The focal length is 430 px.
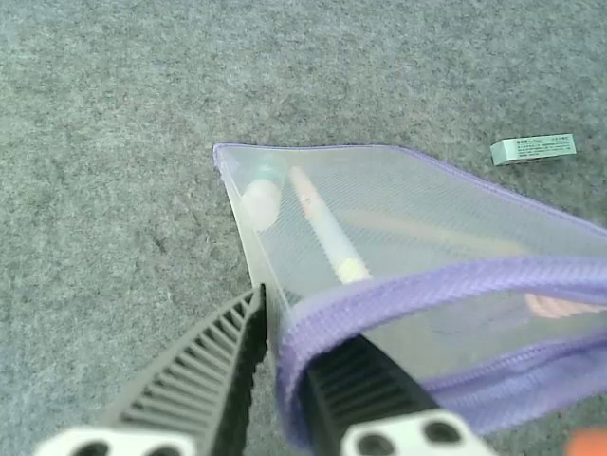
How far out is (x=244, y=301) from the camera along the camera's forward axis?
128 millimetres

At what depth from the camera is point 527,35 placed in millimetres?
355

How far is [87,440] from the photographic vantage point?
0.07 m

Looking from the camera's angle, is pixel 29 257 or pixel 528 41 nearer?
pixel 29 257

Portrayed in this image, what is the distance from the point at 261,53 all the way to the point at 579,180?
10.22 inches

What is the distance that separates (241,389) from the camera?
9.7 cm

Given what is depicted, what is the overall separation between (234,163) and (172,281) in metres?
0.08

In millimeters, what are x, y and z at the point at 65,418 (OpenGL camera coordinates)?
(-130, -104, -236)

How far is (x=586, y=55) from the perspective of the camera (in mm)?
361

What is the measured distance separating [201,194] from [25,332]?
12.7 cm

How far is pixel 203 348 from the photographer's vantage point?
104 millimetres

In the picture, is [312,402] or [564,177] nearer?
[312,402]

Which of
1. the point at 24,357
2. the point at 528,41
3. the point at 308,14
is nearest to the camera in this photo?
the point at 24,357

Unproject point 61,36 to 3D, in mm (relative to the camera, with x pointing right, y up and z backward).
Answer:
(-161, 128, -286)

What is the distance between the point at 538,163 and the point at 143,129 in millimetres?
288

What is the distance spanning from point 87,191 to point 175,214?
0.179 feet

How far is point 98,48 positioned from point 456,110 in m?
0.26

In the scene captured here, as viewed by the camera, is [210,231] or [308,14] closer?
[210,231]

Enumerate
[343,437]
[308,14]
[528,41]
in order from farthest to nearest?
1. [528,41]
2. [308,14]
3. [343,437]

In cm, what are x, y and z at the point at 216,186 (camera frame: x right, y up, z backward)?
(-5.6, 2.7, -28.1)

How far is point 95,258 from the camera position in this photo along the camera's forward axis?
10.15 inches

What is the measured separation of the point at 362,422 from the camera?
8.1cm

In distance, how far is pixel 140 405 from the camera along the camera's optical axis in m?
0.09
